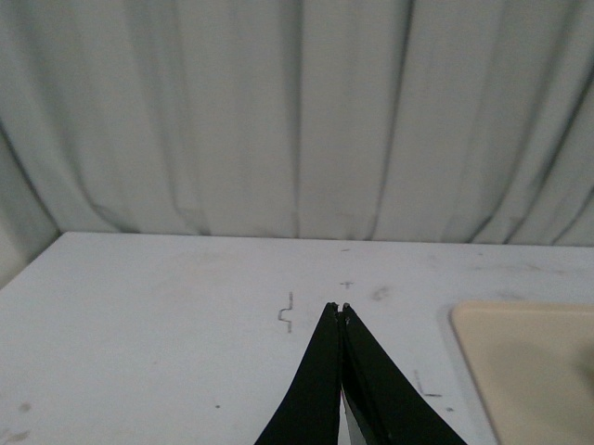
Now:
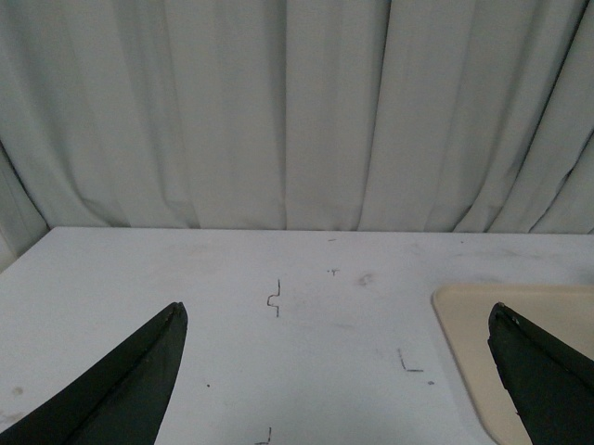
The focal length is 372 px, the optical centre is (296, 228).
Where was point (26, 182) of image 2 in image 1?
[36, 187]
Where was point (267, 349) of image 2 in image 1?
[279, 368]
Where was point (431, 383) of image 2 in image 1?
[449, 409]
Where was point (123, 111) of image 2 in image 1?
[134, 118]
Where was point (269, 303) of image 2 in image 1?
[281, 318]
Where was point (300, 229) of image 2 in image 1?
[313, 238]
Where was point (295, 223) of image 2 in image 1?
[308, 232]
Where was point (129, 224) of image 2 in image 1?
[139, 230]
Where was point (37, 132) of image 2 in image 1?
[47, 138]
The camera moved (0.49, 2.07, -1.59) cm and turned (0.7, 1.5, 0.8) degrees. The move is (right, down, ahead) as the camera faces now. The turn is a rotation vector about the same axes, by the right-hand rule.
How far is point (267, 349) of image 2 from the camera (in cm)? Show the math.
Same point in image 1: (279, 368)
Lens distortion: small
With the camera's turn undone = (279, 368) rotated by (-0.7, -1.5, -0.8) degrees = (271, 374)
Parallax in y = 374 − 349 = 25 px
Pixels from centre = 374 − 228 = 146 px
Depth = (focal length × move down − pixels from centre × move ahead) ÷ parallax = (372 × 2.07 − 146 × (-1.59)) ÷ 25 = (770.04 − (-232.14)) ÷ 25 = 1002.18 ÷ 25 = 40.1 cm
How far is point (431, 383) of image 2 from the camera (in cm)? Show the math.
Same point in image 1: (449, 409)
Lens distortion: small
With the camera's turn undone = (449, 409) rotated by (-0.7, -1.5, -0.8) degrees = (441, 411)
Parallax in y = 411 − 383 = 28 px
Pixels from centre = 411 − 228 = 183 px
Depth = (focal length × move down − pixels from centre × move ahead) ÷ parallax = (372 × 2.07 − 183 × (-1.59)) ÷ 28 = (770.04 − (-290.97)) ÷ 28 = 1061.01 ÷ 28 = 37.9 cm
